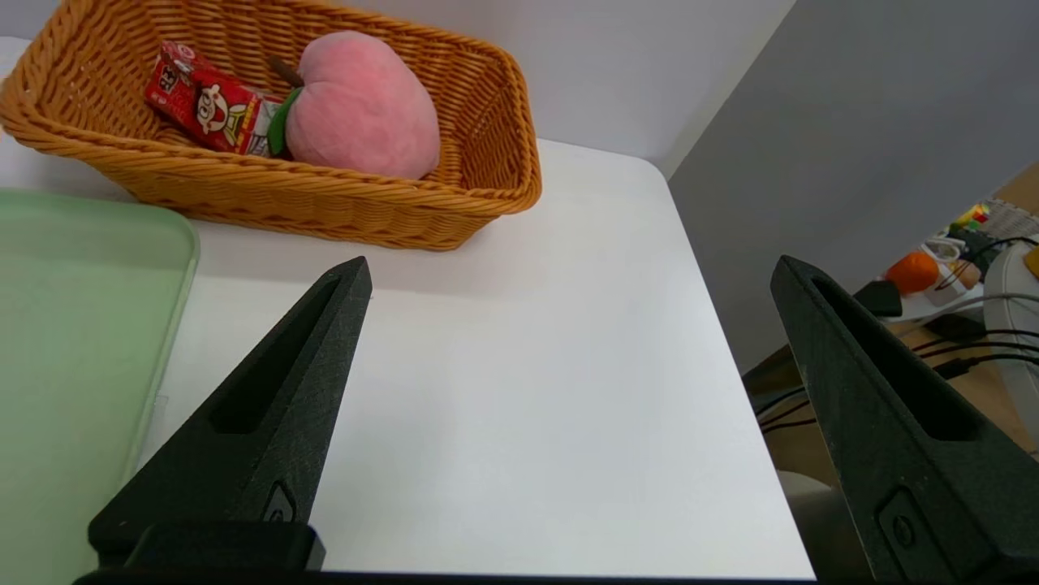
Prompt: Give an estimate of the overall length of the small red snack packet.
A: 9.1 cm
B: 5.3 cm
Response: A

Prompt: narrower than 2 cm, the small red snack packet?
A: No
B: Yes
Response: A

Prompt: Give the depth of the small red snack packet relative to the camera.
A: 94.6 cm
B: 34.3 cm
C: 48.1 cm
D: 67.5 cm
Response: B

